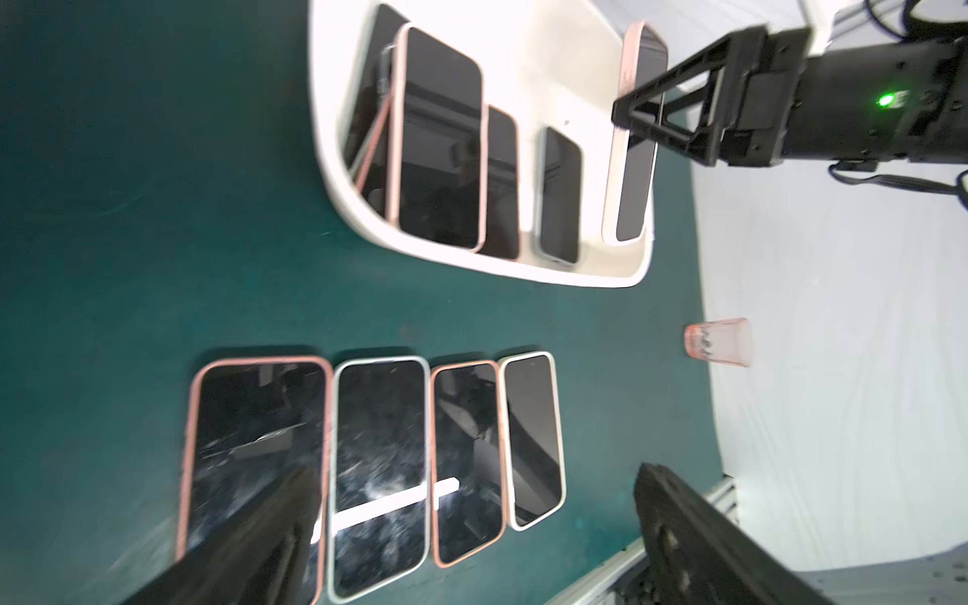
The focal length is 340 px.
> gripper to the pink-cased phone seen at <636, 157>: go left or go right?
right
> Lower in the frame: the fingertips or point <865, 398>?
the fingertips
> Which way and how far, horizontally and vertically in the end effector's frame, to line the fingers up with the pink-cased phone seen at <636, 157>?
12.1 cm to the right, 5.8 cm up
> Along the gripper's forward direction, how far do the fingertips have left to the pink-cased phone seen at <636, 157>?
21.6 cm
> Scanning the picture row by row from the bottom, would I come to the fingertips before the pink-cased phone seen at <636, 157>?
yes
